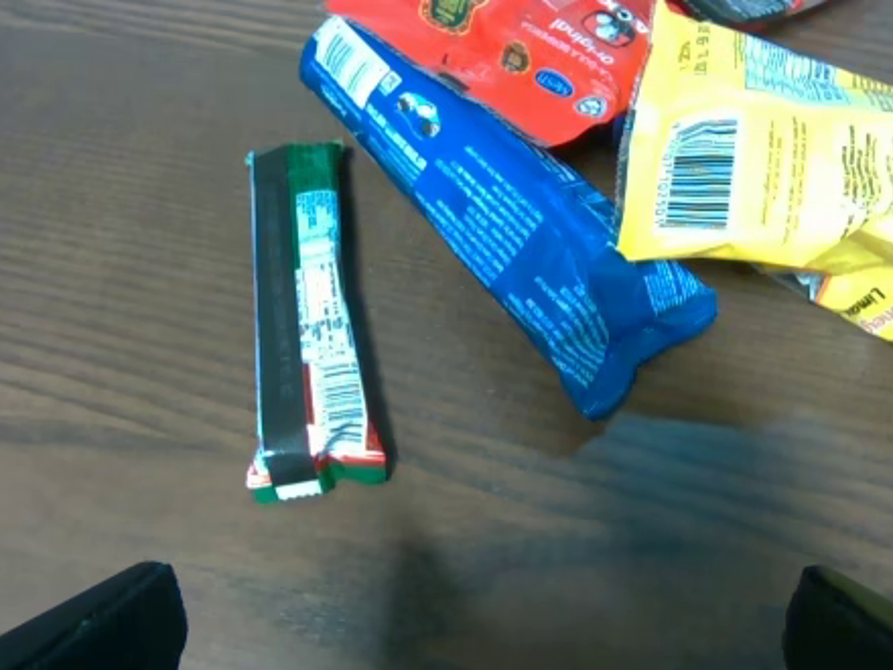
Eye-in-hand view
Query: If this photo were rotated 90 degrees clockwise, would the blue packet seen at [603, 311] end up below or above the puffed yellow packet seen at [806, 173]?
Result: Above
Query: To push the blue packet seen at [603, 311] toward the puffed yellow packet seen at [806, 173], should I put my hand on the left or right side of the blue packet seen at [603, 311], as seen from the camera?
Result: Left
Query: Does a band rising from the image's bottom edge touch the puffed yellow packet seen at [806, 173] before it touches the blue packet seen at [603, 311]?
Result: No
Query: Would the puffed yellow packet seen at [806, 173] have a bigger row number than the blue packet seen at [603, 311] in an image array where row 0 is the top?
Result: No
